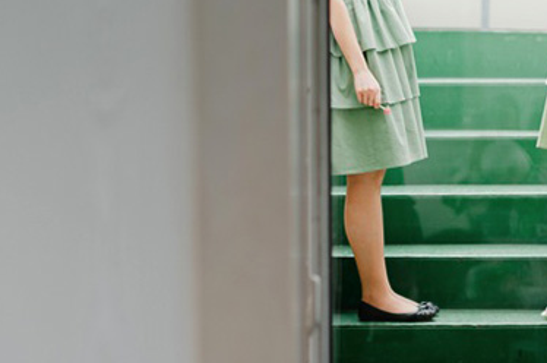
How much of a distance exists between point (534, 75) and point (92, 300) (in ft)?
3.91

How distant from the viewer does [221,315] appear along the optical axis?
272cm

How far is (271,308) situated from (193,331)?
7.6 inches

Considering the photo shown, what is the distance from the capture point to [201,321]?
2.73m

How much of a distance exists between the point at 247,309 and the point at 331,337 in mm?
260

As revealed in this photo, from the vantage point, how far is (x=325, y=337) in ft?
9.34

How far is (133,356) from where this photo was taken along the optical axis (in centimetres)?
272

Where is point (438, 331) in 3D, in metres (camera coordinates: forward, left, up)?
(2.85, -0.41, -0.38)

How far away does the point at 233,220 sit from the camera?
2699 millimetres

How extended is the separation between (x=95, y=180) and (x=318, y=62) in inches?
24.0

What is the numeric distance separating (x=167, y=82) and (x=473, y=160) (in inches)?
30.1

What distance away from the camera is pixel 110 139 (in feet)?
8.82

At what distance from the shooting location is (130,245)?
2700 millimetres

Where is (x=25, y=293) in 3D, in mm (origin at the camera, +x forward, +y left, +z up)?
(2730, 591, -267)

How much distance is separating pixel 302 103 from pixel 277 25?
0.20 m

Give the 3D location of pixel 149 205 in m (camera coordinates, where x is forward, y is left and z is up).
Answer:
(2.69, 0.29, -0.06)

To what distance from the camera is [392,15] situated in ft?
9.02

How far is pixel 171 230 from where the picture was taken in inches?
106
